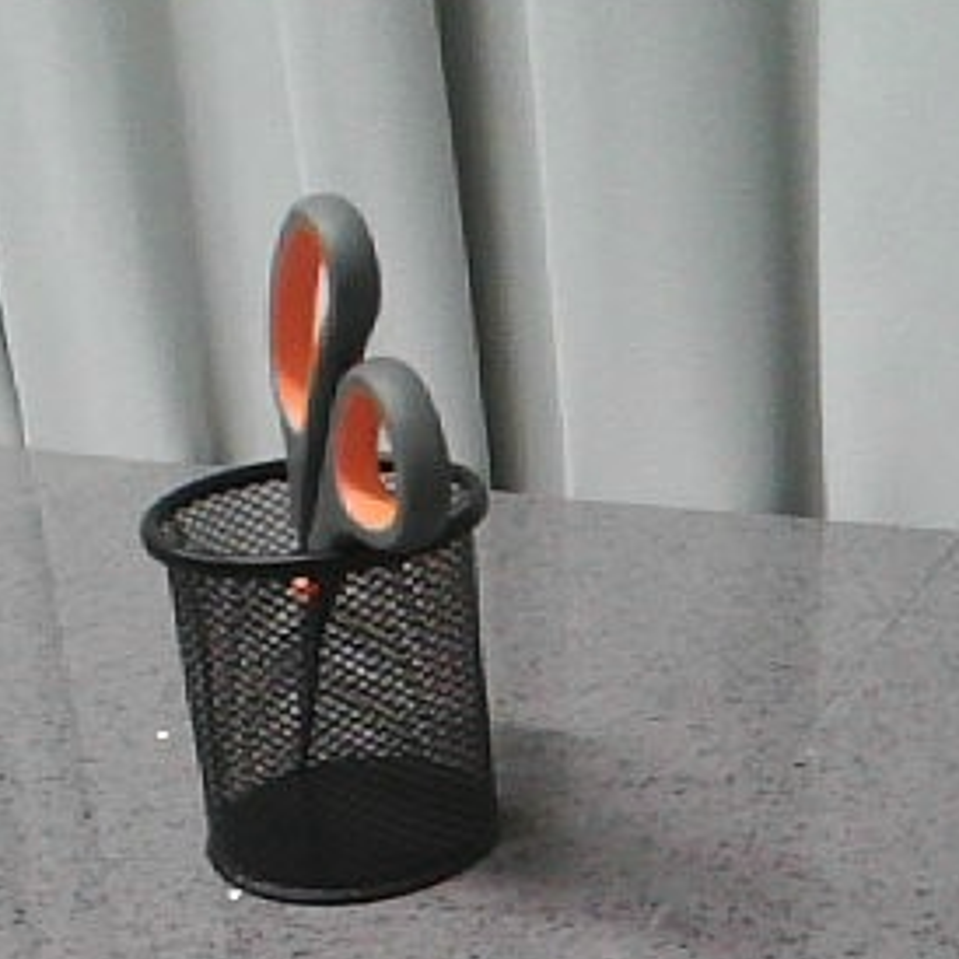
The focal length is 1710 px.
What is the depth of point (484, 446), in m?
0.774
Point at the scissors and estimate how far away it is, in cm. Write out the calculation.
Pixel: (369, 463)
Opposite edges: (323, 193), (381, 552)
Apparent size = sqrt((381 - 323)^2 + (552 - 193)^2) = 364 px
Physical size ≈ 7.7 cm
Depth = focal length * physical size / apparent size = 1710 * 7.7 / 364 = 36.2 cm
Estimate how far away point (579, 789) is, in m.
0.494
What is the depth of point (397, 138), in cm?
71.5
